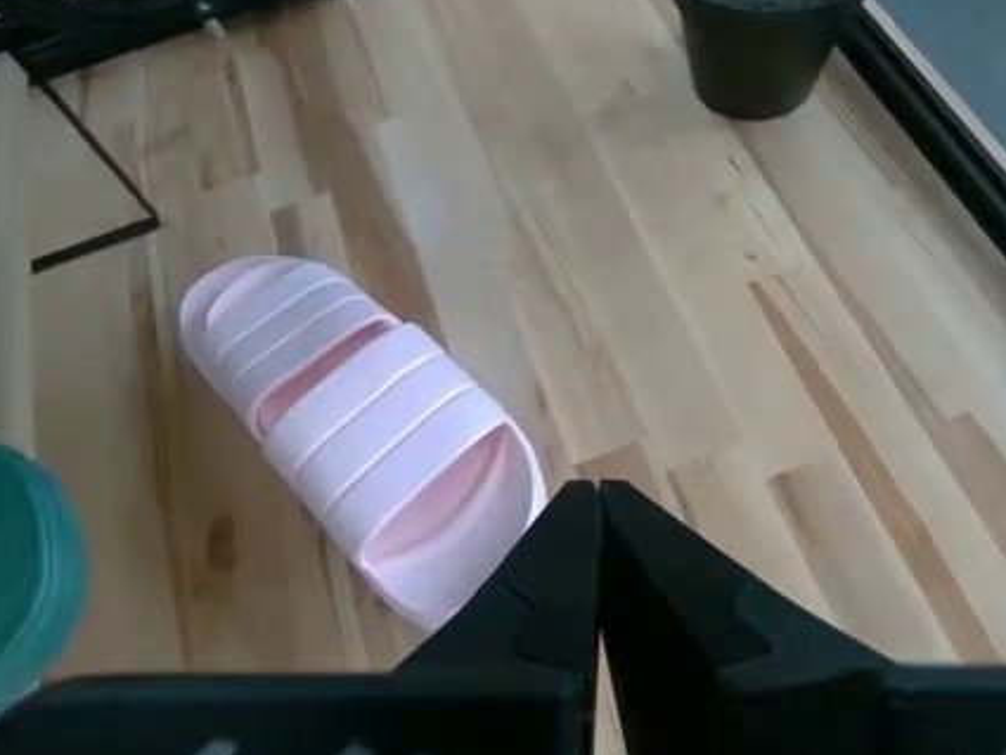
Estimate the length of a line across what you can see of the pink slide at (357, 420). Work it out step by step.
Physical size ≈ 9.3 cm
Edges: (287, 480), (441, 350)
Apparent size = sqrt((441 - 287)^2 + (480 - 350)^2) = 202 px
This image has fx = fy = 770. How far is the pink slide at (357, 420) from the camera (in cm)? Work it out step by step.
Depth = focal length * physical size / apparent size = 770 * 9.3 / 202 = 35.5 cm
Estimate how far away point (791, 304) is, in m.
0.456
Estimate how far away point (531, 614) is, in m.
0.067
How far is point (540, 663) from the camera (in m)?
0.059
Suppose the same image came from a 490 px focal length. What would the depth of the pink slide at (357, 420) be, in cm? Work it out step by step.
Depth = focal length * physical size / apparent size = 490 * 9.3 / 202 = 22.6 cm
